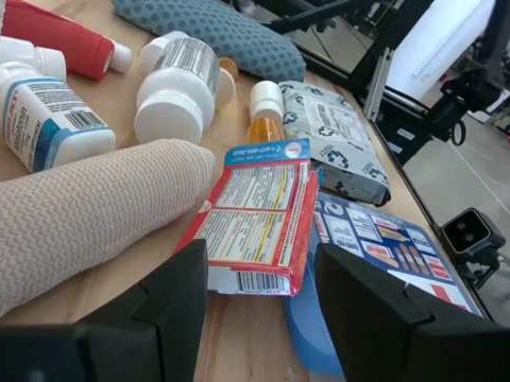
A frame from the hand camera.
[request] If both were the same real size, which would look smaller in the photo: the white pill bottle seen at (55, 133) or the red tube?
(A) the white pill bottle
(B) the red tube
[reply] B
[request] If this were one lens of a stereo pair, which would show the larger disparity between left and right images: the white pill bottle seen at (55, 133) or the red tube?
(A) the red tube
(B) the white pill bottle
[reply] B
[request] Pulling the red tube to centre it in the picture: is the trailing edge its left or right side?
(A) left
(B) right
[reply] A
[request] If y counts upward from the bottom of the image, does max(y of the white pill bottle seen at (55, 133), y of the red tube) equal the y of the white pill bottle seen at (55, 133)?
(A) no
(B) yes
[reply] A
